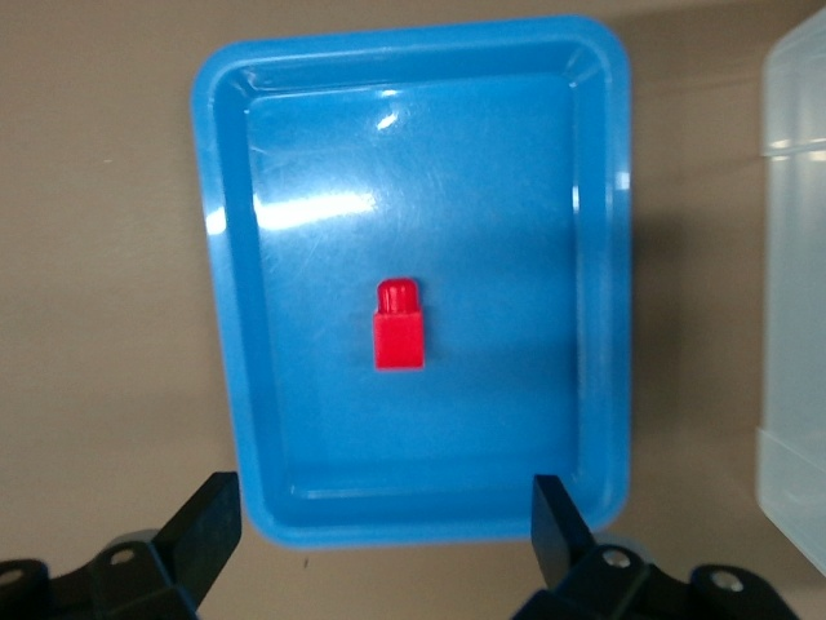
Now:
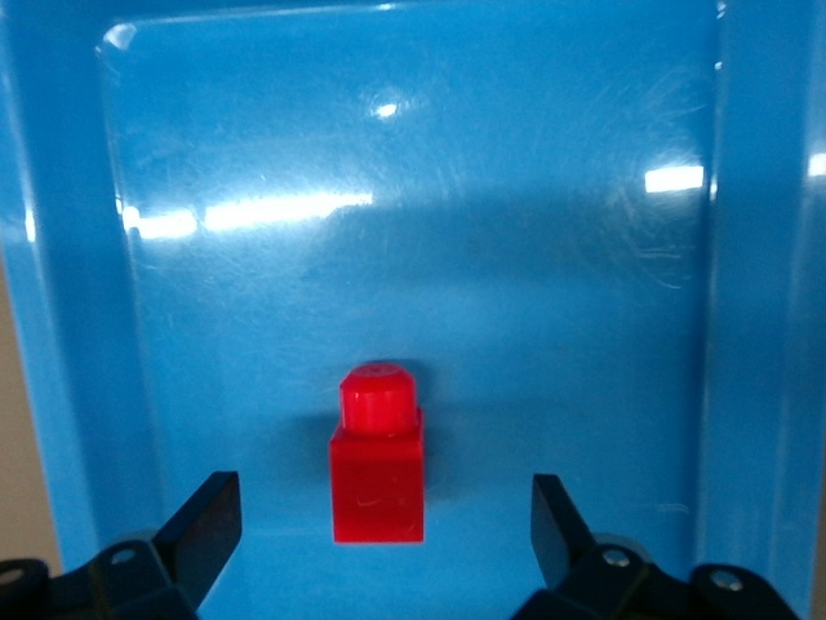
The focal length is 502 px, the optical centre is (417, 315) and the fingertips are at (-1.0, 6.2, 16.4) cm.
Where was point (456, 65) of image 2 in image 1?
[435, 116]
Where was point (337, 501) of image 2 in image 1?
[377, 346]
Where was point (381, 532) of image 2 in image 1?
[401, 362]
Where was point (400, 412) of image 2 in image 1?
[409, 299]
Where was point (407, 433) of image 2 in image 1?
[413, 310]
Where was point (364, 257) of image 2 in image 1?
[388, 220]
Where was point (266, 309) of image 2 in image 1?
[334, 250]
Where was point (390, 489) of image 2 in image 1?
[405, 338]
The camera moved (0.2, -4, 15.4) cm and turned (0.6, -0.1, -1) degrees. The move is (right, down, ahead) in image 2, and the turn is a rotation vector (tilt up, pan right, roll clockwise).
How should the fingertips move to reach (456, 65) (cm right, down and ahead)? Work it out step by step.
Same point in image 1: (435, 116)
Lens distortion: small
With the camera's turn undone = (435, 116) rotated by (-0.6, 0.1, 1) degrees = (439, 122)
Disparity in y = 122 - 65 = 57 px
Pixels from centre = 122 - 315 = -193 px
Depth = (focal length * move down - pixels from centre * move ahead) / disparity = (502 * (-4) - (-193) * 15.4) / 57 = (-2008 - (-2972.2)) / 57 = 964.2 / 57 = 16.9 cm
Right of the camera = (x - centre x) * depth / focal length = (456 - 417) * 16.9 / 502 = 1.3 cm
Down from the camera = (y - centre y) * depth / focal length = (65 - 315) * 16.9 / 502 = -8.4 cm
Offset = (right, down, depth) - fingertips = (1.3, -8.4, 16.9) - (-1.0, 6.2, 16.4) = (2.3, -14.6, 0.5) cm
If I closed now, would that point be between the fingertips? no
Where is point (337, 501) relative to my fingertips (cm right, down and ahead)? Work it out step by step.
Same point in image 1: (377, 346)
Lens distortion: small
With the camera's turn undone = (377, 346) rotated by (-0.6, 0.1, 1) degrees = (377, 351)
Disparity in y = 351 - 501 = -150 px
Pixels from centre = 351 - 315 = 36 px
Depth = (focal length * move down - pixels from centre * move ahead) / disparity = (502 * (-4) - 36 * 15.4) / (-150) = (-2008 - 554.4) / (-150) = -2562.4 / (-150) = 17.1 cm
Right of the camera = (x - centre x) * depth / focal length = (337 - 417) * 17.1 / 502 = -2.7 cm
Down from the camera = (y - centre y) * depth / focal length = (501 - 315) * 17.1 / 502 = 6.3 cm
Offset = (right, down, depth) - fingertips = (-2.7, 6.3, 17.1) - (-1.0, 6.2, 16.4) = (-1.7, 0.1, 0.7) cm
If I closed now, would that point be between the fingertips? maybe
